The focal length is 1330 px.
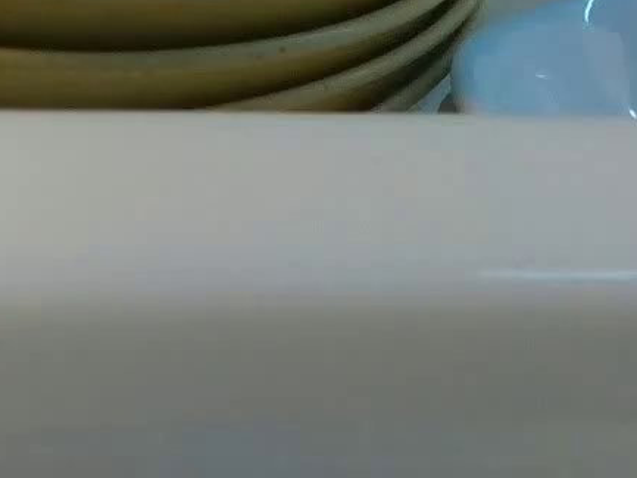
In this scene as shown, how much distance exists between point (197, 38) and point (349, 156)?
0.087 m

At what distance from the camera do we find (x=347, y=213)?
11.7 centimetres

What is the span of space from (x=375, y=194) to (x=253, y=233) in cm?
1.2

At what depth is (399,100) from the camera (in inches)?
9.26

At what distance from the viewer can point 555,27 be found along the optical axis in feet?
0.771

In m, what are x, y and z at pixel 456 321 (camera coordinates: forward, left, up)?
(0.114, -0.012, -0.007)

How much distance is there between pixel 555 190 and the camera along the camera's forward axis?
121 millimetres

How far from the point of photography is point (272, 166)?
0.120m

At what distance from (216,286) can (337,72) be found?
0.116 metres

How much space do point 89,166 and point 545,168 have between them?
41 millimetres

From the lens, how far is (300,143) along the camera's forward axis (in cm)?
12.3

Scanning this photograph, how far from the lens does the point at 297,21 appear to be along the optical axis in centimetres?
21.1

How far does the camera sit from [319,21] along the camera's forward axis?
0.216m

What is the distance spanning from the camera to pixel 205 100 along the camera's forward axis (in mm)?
208

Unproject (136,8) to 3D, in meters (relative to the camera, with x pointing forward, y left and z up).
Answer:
(0.192, 0.026, 0.033)

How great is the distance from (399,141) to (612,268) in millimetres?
23

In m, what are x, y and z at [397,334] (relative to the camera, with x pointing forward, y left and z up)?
(0.115, -0.007, -0.008)
